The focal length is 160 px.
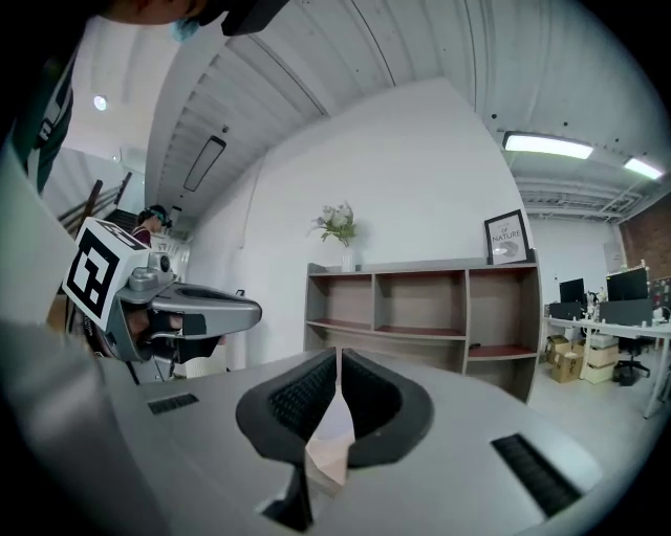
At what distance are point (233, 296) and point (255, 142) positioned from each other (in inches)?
97.77

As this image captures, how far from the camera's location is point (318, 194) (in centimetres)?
107.2

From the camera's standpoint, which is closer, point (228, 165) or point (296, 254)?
point (296, 254)

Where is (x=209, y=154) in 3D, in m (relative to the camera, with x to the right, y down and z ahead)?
(-1.437, -1.297, 1.270)

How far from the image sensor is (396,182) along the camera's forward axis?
79.2 centimetres

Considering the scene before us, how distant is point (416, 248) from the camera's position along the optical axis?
690 mm

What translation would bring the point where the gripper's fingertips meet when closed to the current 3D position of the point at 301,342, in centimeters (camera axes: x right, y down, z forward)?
(-20.9, 40.2, 80.6)

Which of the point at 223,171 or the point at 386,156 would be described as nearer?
the point at 386,156

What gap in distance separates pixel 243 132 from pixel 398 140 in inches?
75.97

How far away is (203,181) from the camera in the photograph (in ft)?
7.076

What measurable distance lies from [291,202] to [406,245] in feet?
3.123

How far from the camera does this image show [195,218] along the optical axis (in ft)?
10.396

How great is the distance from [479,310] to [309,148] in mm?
1721

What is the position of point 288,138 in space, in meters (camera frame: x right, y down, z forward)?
(-0.570, -1.561, 1.544)

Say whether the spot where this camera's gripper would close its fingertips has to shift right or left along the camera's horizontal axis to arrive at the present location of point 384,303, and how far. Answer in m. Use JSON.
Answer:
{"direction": "right", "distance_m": 0.230}

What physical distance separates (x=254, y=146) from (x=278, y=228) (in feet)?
5.176

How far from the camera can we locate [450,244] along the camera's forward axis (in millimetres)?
617

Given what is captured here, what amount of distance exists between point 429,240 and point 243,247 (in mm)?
1605

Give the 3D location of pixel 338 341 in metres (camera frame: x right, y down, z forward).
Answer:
(0.008, 0.383, 0.790)

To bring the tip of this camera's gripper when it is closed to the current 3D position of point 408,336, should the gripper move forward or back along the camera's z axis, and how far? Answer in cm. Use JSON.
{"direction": "forward", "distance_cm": 41.2}

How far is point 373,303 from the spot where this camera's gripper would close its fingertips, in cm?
56.7

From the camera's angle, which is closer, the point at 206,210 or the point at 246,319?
the point at 246,319

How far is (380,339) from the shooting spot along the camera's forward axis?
68.8cm

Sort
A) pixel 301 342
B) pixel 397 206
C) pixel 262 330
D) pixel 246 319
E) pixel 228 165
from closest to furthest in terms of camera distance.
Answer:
pixel 246 319, pixel 397 206, pixel 301 342, pixel 262 330, pixel 228 165

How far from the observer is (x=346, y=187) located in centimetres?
95.7

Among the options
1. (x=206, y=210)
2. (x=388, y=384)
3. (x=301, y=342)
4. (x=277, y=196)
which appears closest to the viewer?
(x=388, y=384)

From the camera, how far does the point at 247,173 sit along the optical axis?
192.2cm
